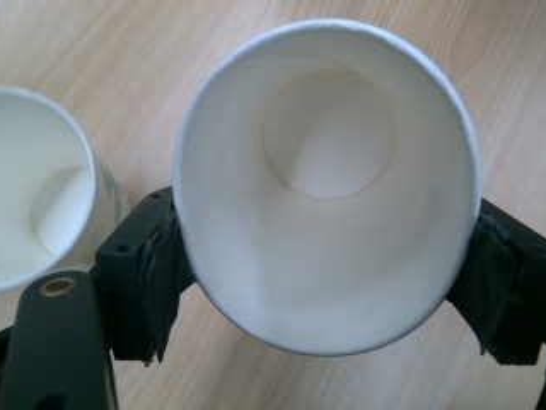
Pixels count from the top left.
- the spot at pixel (434, 351) depth (from camera): 211 mm
- extra camera distance the spot at pixel (365, 380) compared to the paper cup located at (328, 183): 63 mm
- lens-to-spot at pixel (330, 151) distance: 135 mm
